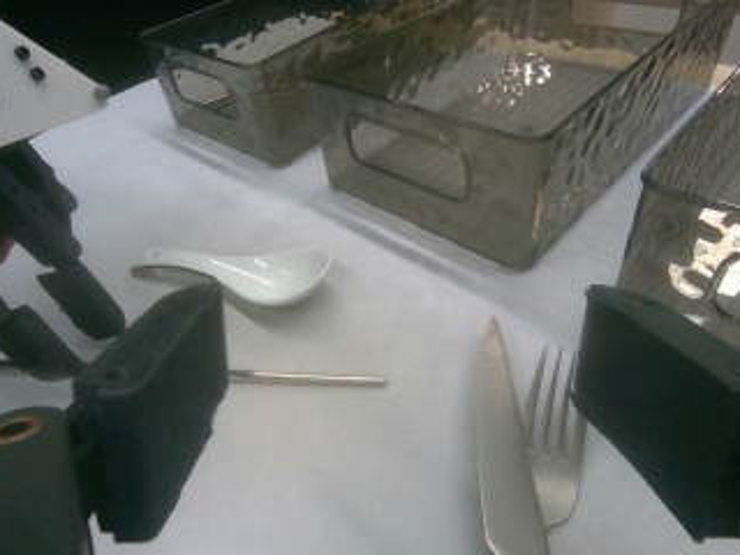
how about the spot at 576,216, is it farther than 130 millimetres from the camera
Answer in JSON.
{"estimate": true}
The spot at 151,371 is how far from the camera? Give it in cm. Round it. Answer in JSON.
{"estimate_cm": 7}
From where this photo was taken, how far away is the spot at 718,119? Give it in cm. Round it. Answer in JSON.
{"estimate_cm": 24}
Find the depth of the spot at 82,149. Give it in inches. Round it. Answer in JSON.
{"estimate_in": 17}
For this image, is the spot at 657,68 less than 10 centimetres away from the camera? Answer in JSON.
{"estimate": false}
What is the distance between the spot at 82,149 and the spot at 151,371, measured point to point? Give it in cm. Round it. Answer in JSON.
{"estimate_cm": 44}
